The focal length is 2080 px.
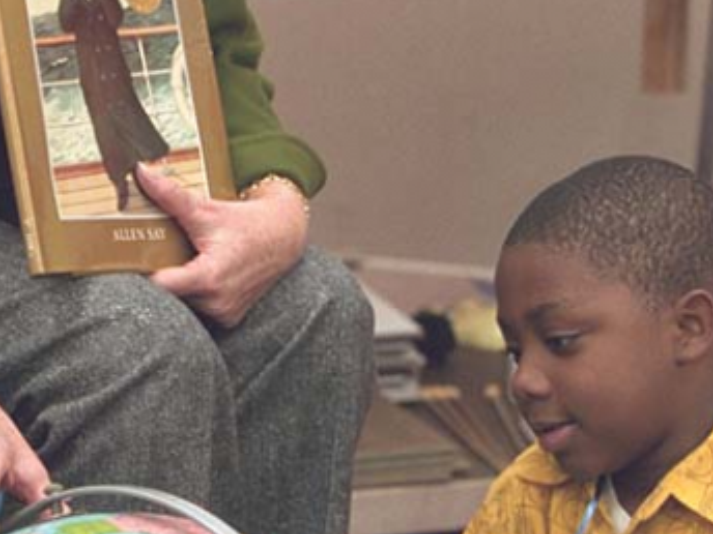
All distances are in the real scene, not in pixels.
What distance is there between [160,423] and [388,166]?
108 inches

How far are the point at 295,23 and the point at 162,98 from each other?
243 centimetres

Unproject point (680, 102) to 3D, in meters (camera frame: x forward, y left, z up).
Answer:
(4.33, -0.67, 0.34)

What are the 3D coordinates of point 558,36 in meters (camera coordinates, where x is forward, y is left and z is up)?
(4.35, -0.42, 0.48)

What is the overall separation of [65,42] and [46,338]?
28cm

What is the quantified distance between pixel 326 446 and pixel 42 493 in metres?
0.42

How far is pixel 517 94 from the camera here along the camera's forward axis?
172 inches

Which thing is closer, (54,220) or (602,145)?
(54,220)

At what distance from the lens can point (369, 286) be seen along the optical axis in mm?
4237

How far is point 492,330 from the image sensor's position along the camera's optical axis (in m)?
3.67

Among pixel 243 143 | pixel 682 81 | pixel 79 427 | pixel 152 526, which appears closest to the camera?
pixel 152 526

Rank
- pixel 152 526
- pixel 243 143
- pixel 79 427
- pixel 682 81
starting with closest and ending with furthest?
pixel 152 526 < pixel 79 427 < pixel 243 143 < pixel 682 81

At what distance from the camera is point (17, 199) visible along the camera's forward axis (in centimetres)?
182

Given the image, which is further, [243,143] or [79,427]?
[243,143]

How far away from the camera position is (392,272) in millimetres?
4426

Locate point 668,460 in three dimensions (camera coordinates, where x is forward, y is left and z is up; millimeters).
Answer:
(1796, -268, -166)

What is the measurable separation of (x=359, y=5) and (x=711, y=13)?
0.73 m

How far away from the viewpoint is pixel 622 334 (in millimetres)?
1737

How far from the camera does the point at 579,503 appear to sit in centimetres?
184

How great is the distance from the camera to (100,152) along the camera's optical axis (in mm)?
1834

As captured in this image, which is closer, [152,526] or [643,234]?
[152,526]

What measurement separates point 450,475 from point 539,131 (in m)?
1.55

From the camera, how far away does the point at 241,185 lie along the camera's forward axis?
197 centimetres
